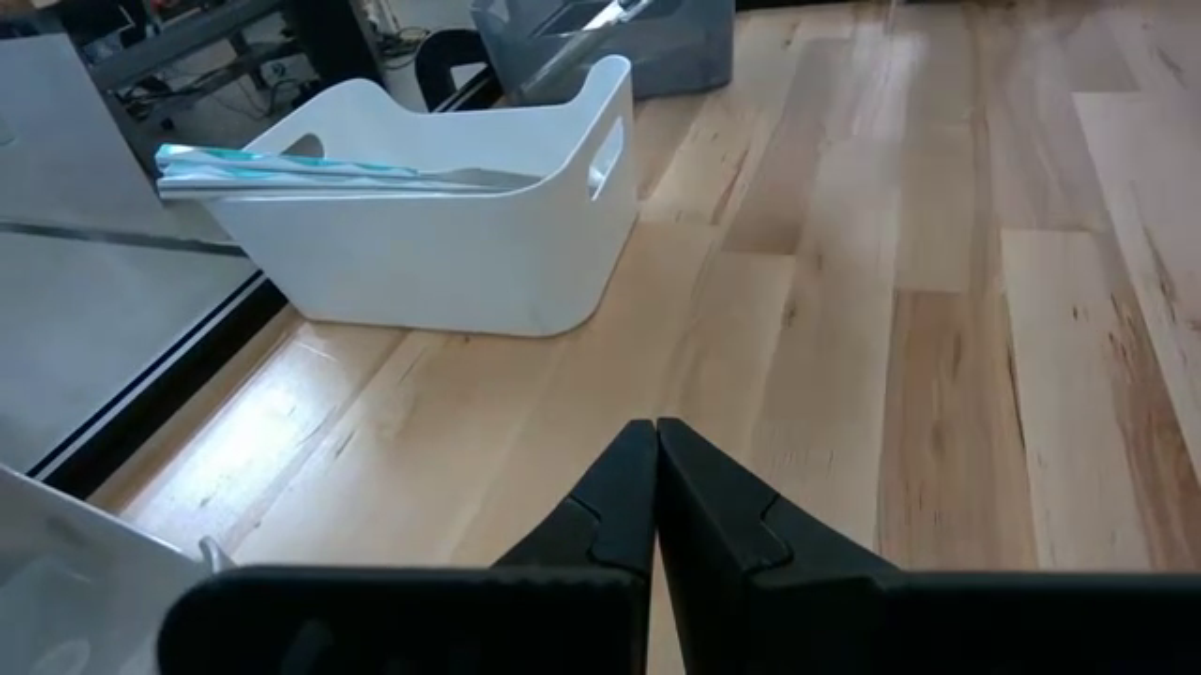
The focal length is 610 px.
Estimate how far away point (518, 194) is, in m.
0.23
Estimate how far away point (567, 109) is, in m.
0.34
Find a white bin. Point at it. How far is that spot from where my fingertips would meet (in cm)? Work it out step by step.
Where the fingertips would meet: pixel (661, 451), depth ~ 11.0 cm
White bin: pixel (490, 263), depth ~ 25.6 cm
Forward = object depth - fingertip depth = 25.6 - 11.0 = 14.6 cm
Right of the fingertips ~ -5.8 cm
Down from the fingertips ~ -5.3 cm
Distance = sqrt(forward**2 + right**2 + down**2) = sqrt(14.6**2 + (-5.8)**2 + (-5.3)**2) = 16.6 cm
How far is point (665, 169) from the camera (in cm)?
38.1
